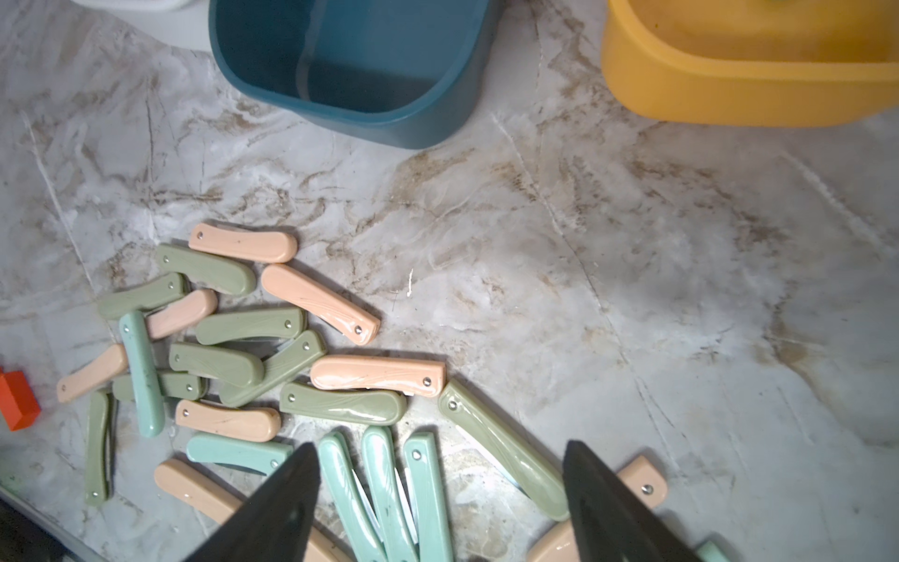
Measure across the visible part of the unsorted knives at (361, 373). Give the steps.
True size ≈ 9.8 cm
Edge pixels: (310, 370), (446, 380)
Size in the image = √((446 − 310)² + (380 − 370)²) = 136 px
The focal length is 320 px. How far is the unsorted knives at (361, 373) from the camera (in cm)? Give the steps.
Distance = focal length × true size ÷ size in the image = 320 × 9.8 ÷ 136 = 23.1 cm
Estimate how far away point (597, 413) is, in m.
0.189
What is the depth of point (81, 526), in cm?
30.0
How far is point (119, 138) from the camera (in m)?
0.293
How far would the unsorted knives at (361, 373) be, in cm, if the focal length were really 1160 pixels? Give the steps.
Distance = focal length × true size ÷ size in the image = 1160 × 9.8 ÷ 136 = 83.6 cm
